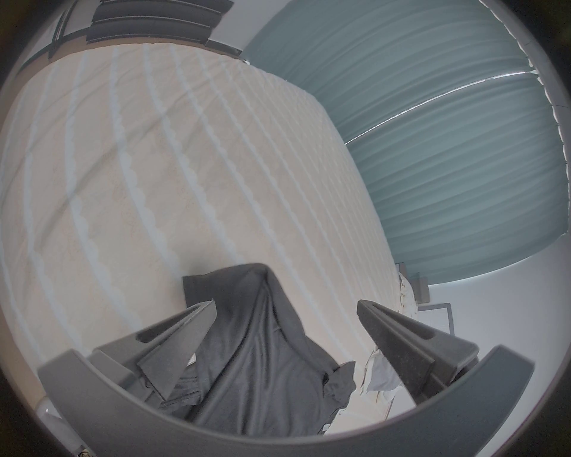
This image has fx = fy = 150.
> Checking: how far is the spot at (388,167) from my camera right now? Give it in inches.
43.3 inches
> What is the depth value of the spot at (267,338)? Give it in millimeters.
190 millimeters
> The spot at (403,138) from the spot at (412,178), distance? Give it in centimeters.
33.5 centimeters
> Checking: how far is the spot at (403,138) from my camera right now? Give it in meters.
0.923 meters
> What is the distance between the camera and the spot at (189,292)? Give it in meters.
0.151 meters
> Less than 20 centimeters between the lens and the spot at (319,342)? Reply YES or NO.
NO
